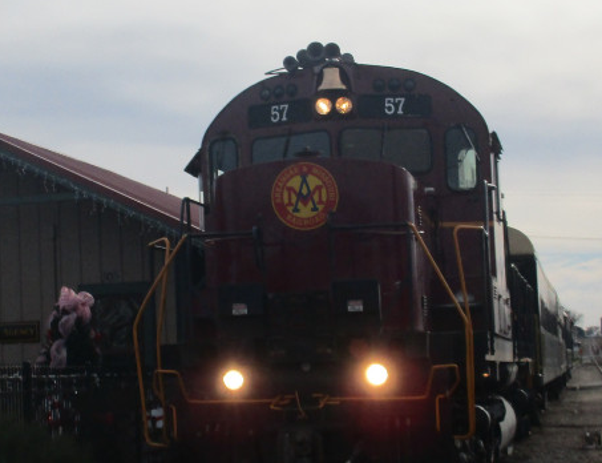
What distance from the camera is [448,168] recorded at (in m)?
11.0

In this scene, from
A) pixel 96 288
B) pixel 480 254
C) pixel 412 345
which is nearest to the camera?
pixel 412 345

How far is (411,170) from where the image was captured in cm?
1090

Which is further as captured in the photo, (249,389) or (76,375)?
(76,375)

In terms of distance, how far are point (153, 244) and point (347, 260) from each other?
1846 mm

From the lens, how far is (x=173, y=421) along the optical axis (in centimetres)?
940

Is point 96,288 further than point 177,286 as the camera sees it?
Yes

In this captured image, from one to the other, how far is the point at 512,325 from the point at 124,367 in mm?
4574

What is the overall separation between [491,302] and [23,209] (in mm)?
7426

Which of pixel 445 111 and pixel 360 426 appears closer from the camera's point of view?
pixel 360 426

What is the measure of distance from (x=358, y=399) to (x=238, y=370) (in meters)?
1.00

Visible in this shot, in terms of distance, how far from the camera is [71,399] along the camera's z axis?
11.9m

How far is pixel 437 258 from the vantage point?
10.6m

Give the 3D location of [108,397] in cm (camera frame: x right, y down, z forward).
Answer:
(-212, 182, 1248)

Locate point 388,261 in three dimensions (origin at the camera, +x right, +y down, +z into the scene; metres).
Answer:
(0.72, 0.25, 9.51)

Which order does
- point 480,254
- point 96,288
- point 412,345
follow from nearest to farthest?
point 412,345 → point 480,254 → point 96,288

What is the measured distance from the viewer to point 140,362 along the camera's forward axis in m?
9.73

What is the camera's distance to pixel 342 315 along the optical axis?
9.15 m

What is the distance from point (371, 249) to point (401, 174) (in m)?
0.75

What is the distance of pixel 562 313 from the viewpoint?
37.9m

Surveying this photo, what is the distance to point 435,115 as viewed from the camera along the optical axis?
11027 mm

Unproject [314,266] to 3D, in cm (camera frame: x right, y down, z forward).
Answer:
(11, 29, 947)

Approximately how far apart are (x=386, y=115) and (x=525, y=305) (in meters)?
6.36
